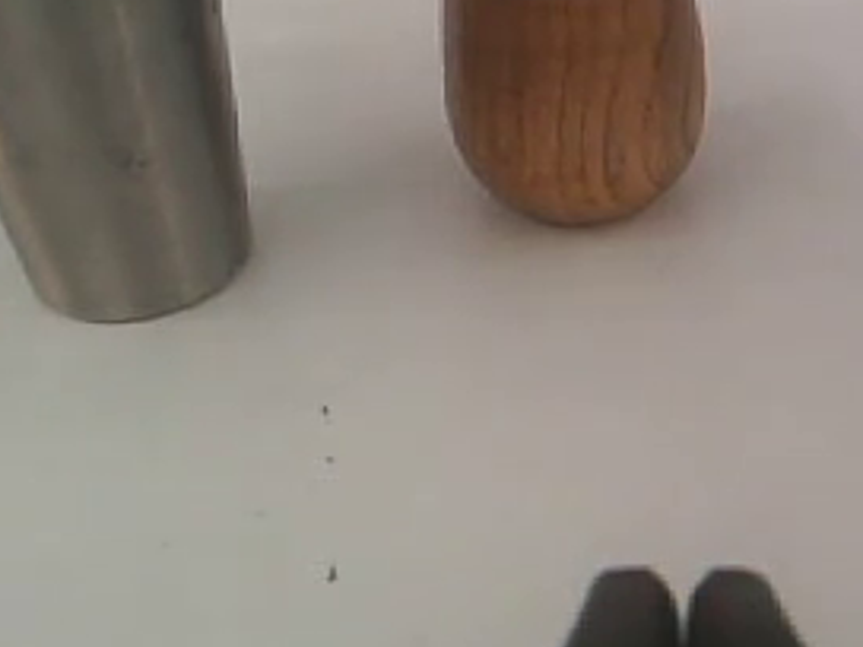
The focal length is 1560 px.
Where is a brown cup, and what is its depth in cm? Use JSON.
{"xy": [572, 65], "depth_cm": 43.4}
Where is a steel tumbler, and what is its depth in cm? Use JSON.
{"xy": [74, 65], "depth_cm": 38.6}
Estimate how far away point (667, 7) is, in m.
0.439
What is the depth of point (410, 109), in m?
0.546
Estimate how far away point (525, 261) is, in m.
0.467
